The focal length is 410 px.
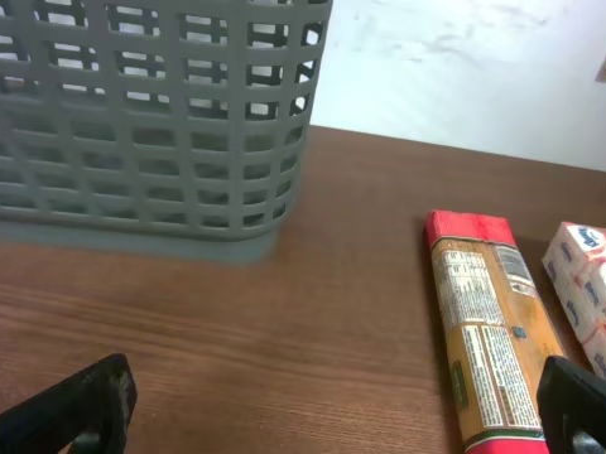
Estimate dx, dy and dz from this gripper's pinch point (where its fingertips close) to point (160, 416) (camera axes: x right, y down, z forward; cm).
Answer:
(-9.1, 7.7, 15.3)

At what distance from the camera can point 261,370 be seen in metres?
0.276

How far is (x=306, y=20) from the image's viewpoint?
0.747 ft

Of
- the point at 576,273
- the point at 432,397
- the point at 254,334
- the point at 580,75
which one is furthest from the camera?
the point at 580,75

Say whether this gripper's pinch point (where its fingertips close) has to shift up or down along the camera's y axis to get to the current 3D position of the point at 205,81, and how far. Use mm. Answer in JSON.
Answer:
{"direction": "up", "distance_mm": 121}

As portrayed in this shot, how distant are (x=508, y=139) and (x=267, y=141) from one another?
1.472 ft

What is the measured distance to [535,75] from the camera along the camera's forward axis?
1.712 ft

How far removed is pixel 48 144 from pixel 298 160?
0.162 meters

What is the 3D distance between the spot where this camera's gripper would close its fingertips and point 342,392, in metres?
0.188

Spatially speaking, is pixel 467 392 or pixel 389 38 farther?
pixel 389 38

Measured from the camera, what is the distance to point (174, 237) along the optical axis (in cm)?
33.7

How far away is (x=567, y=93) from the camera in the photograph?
0.530m

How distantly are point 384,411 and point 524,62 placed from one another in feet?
1.597

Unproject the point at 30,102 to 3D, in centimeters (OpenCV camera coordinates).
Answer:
(-15.9, -7.3, 25.2)

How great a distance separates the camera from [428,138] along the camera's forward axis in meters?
0.597

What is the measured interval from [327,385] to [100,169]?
20.8cm

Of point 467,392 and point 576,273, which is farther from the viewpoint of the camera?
point 576,273

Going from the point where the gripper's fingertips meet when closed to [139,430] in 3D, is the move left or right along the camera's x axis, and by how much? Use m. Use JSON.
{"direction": "left", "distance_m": 0.100}

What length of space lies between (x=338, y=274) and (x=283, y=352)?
9.3cm

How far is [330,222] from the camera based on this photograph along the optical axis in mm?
415

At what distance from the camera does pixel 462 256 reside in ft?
1.107

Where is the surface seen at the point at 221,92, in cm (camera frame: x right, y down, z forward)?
(-4.7, -7.9, 24.4)

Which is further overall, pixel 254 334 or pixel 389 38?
pixel 389 38

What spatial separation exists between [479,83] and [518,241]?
0.245m

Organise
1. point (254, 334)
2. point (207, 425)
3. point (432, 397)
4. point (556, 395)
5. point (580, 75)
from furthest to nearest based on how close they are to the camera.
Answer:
point (580, 75), point (254, 334), point (432, 397), point (207, 425), point (556, 395)

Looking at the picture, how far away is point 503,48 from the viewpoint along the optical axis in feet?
1.671

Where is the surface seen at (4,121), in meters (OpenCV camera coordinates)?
(-0.181, -0.064, 0.262)
